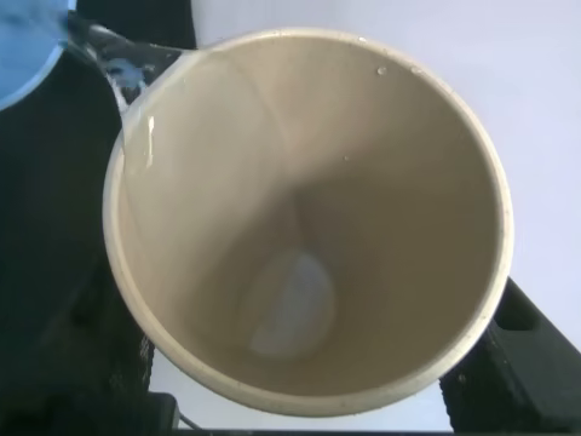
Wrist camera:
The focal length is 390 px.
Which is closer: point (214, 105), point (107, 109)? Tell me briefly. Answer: Pretty sure it's point (214, 105).
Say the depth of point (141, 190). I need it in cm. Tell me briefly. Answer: Looks like 8.4 centimetres.
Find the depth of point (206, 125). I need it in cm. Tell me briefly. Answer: Its depth is about 9.6 centimetres.
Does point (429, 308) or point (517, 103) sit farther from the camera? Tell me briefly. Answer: Point (517, 103), I'd say.
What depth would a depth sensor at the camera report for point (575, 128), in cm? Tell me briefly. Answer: It's 37.3 centimetres away.
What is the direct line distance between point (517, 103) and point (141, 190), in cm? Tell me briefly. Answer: Around 38.0 centimetres, point to point.
